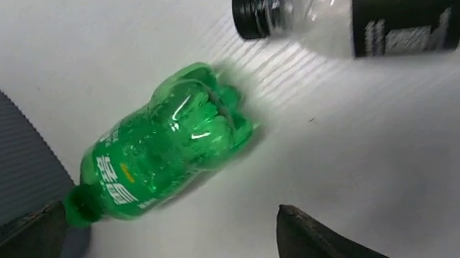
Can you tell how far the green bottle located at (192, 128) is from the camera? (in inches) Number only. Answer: 8.7
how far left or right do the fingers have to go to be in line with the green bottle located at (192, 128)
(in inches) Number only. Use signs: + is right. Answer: +0.4
